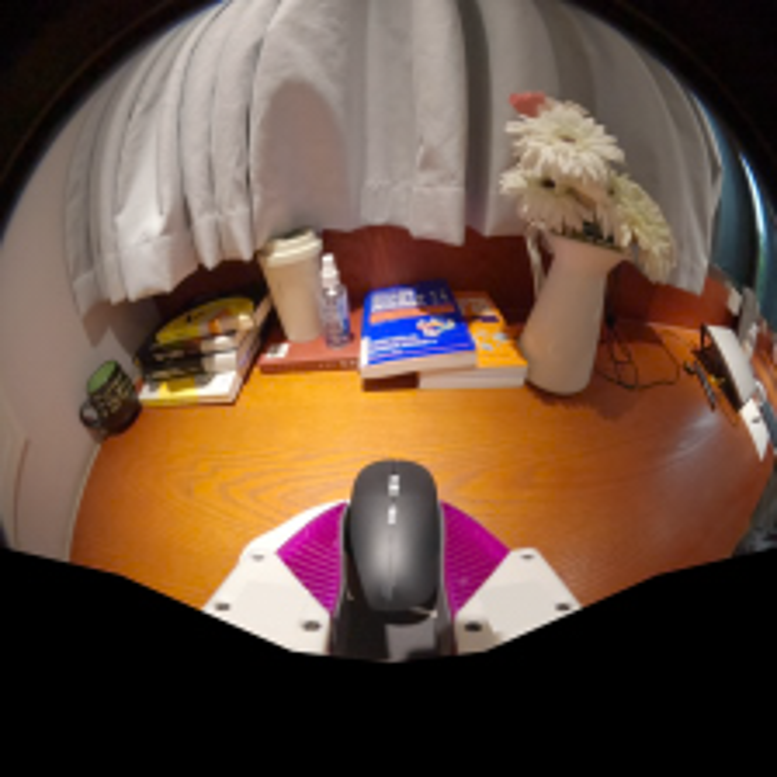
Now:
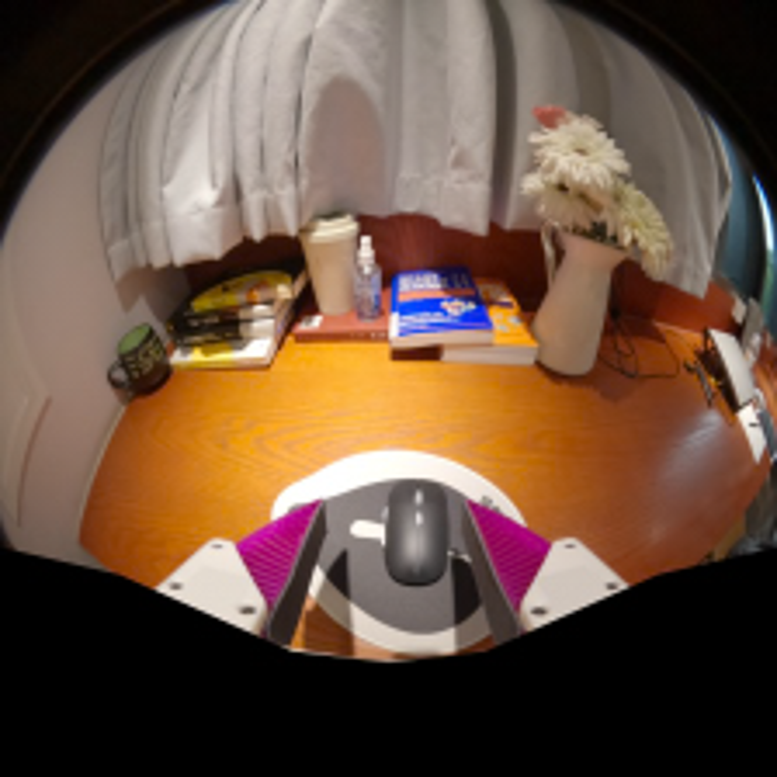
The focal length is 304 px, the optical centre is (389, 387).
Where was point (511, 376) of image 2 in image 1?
[498, 401]
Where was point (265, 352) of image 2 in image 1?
[228, 387]
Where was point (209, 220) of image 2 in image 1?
[158, 250]
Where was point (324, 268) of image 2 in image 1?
[286, 293]
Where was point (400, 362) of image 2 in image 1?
[374, 393]
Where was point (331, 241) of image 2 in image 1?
[291, 262]
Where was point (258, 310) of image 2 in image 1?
[220, 342]
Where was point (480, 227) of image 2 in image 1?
[454, 235]
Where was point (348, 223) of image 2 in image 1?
[309, 241]
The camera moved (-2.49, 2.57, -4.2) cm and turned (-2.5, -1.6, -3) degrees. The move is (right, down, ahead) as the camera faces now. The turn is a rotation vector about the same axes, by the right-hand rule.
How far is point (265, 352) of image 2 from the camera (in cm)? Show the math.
Match in image 1: (228, 387)
Lens distortion: too large to triangulate
Estimated depth ≈ 43.3 cm
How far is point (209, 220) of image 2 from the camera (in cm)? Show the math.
Match in image 1: (158, 250)
Lens distortion: too large to triangulate
Estimated depth ≈ 27.5 cm
